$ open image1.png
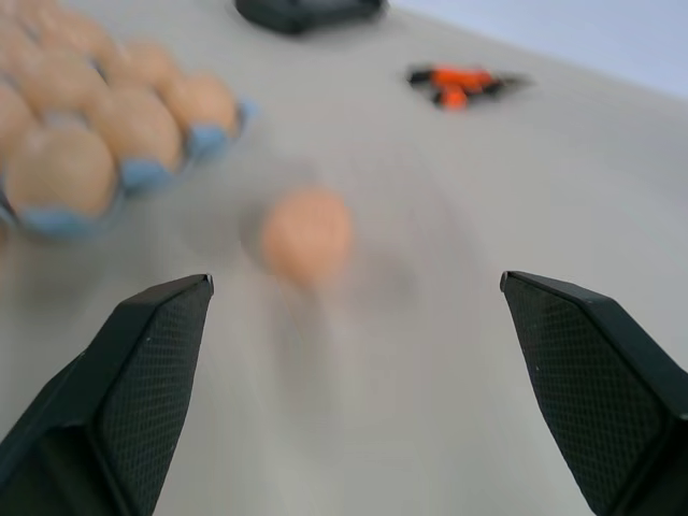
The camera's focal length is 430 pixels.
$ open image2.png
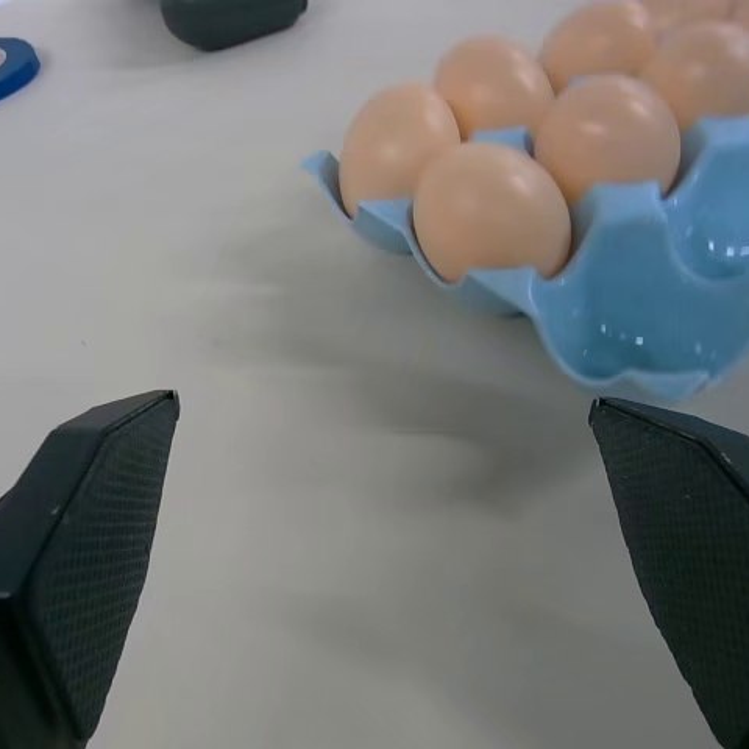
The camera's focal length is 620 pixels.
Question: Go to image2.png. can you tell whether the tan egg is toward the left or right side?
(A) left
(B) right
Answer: (B) right

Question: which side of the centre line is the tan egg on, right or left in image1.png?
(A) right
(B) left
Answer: (B) left

